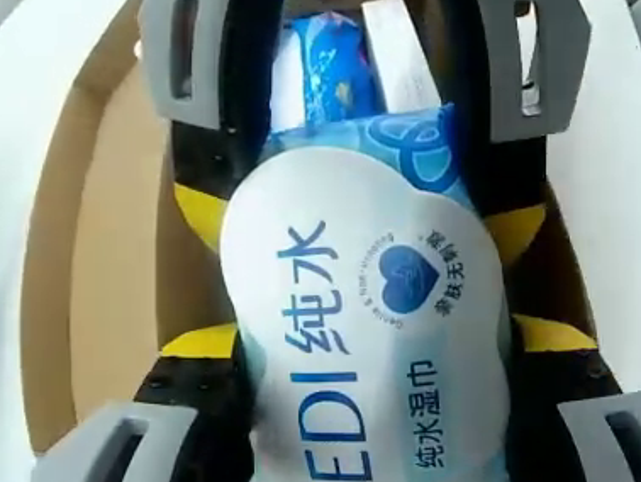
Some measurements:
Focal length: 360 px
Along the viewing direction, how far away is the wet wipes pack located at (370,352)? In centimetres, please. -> 8.5 centimetres
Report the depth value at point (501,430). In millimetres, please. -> 75 millimetres
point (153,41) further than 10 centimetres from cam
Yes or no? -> no
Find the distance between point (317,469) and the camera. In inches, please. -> 3.3 inches
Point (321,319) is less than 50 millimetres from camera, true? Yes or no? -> no
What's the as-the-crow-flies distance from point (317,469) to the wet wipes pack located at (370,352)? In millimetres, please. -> 38 millimetres
